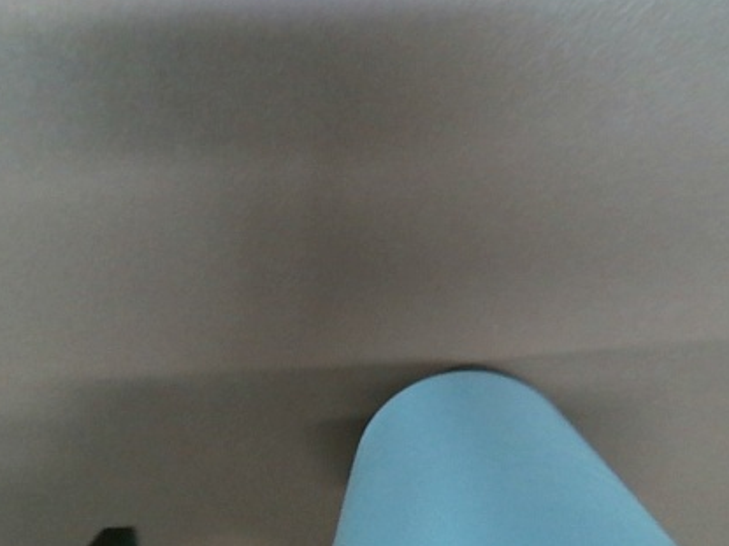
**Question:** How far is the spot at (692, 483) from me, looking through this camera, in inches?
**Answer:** 7.0 in

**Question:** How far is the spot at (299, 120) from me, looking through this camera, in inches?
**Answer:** 6.1 in

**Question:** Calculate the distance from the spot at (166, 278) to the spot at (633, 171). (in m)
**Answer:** 0.114 m

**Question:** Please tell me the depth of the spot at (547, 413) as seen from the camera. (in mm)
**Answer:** 157 mm

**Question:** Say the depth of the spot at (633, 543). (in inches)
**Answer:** 4.3 in

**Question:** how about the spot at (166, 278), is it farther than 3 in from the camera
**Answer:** yes

